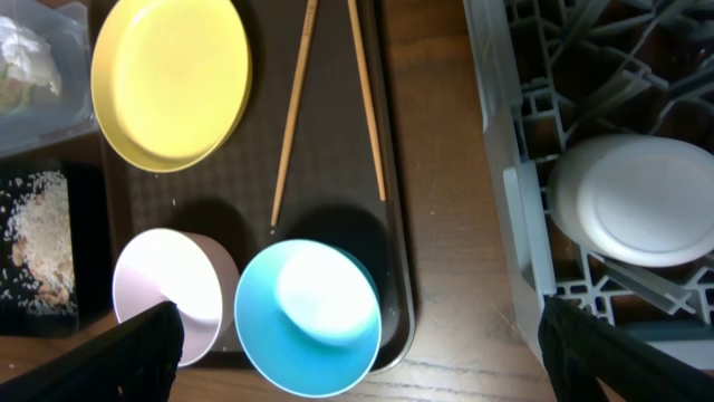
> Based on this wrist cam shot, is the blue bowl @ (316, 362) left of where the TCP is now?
yes
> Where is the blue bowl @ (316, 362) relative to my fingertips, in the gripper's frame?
left by 3.2 cm, down by 17.5 cm, forward by 14.3 cm
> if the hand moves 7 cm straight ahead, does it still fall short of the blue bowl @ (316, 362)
yes
